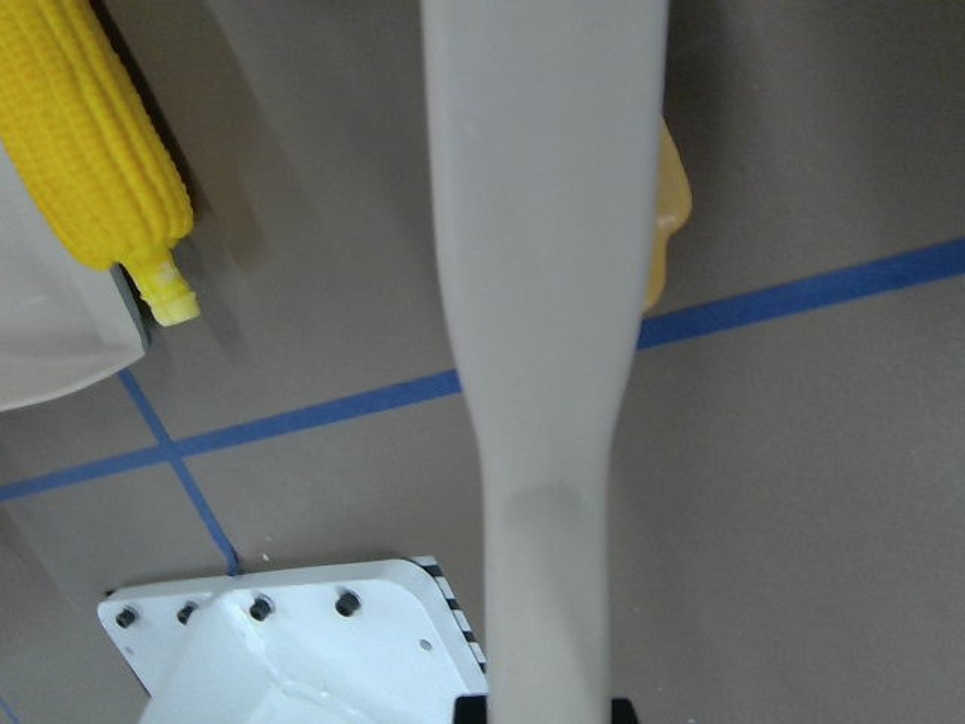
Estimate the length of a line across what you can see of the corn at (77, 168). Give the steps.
True size ≈ 4.9 cm
Edge pixels: (30, 193), (152, 130)
Size in pixels = √((152 - 30)² + (193 - 130)²) = 137 px
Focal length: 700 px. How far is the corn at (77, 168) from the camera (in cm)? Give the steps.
Depth = focal length × true size / size in pixels = 700 × 4.9 / 137 = 25.0 cm
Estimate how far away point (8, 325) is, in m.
0.359
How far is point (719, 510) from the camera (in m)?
0.252
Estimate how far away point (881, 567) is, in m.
0.237
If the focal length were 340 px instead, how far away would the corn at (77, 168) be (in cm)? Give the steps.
Depth = focal length × true size / size in pixels = 340 × 4.9 / 137 = 12.2 cm
